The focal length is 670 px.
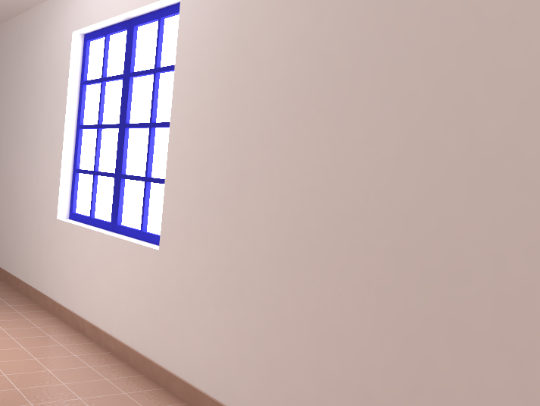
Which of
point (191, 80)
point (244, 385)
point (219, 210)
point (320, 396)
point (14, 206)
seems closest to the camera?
point (320, 396)

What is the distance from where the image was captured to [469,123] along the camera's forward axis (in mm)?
2113

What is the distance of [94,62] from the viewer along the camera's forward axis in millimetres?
5184

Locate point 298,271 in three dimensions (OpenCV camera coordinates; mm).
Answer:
(117, 277, 2750)

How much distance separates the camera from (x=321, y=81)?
2693 mm

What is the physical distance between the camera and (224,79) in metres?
3.28

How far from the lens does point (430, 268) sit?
2.21 m

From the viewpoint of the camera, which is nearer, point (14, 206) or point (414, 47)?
point (414, 47)

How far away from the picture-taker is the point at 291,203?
9.21 ft

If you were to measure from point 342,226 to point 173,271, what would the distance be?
4.37 feet

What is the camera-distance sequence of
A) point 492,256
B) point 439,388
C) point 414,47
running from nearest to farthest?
point 492,256, point 439,388, point 414,47

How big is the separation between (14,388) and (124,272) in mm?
972

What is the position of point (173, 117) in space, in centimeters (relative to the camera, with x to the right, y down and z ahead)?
(-53, -47, 368)

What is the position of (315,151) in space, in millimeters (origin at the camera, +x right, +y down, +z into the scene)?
(182, -207, 2703)

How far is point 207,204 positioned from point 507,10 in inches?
70.0

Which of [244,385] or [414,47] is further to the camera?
[244,385]

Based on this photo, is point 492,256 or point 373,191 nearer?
point 492,256

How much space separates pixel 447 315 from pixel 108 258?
267 cm

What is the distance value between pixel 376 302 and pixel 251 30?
1.44 m

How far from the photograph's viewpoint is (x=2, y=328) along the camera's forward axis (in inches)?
177

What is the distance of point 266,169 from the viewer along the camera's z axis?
2.97m

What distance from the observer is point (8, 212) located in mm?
6194

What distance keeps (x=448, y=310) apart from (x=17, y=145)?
4.97 metres
